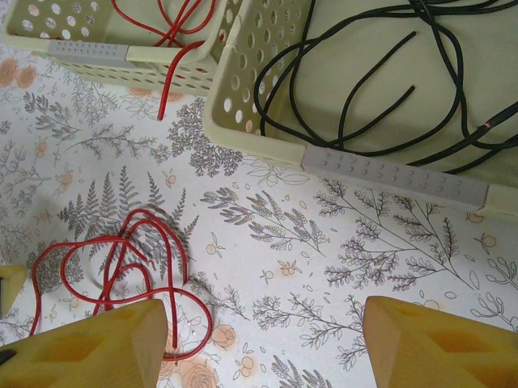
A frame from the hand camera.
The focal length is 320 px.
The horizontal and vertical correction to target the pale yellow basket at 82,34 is 18.1 cm to the left and 8.4 cm up.
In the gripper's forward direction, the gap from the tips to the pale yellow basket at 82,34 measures 28.8 cm.
